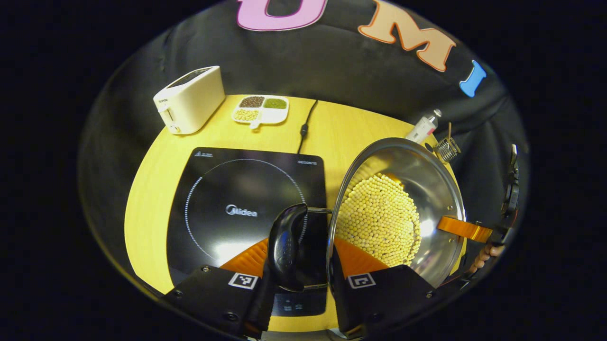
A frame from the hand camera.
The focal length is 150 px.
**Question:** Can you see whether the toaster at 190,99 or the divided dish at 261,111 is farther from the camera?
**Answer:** the divided dish

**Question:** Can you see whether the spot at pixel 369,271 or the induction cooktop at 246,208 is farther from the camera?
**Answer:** the induction cooktop at 246,208

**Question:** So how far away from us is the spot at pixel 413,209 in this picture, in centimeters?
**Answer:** 20.3 cm

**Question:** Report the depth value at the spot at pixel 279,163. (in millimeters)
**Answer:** 262 mm

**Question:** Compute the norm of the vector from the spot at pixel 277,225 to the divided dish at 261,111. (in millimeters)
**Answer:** 380 mm

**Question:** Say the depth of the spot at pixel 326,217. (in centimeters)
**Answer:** 21.9 cm

